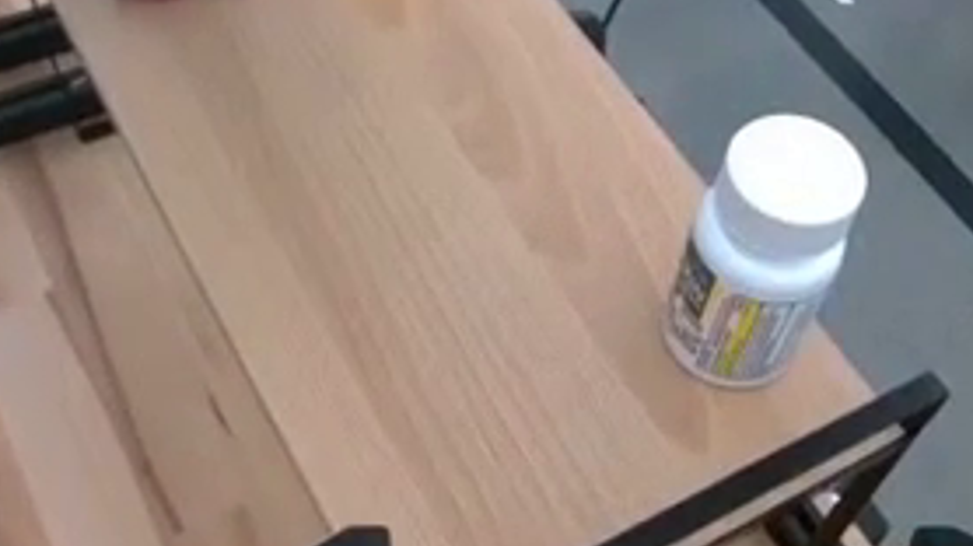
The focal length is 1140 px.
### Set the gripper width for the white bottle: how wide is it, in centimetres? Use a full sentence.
The real width of the white bottle is roughly 4.8 cm.

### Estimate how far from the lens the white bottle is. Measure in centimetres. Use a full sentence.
As far as I can tell, the white bottle is 35.5 cm from the camera.

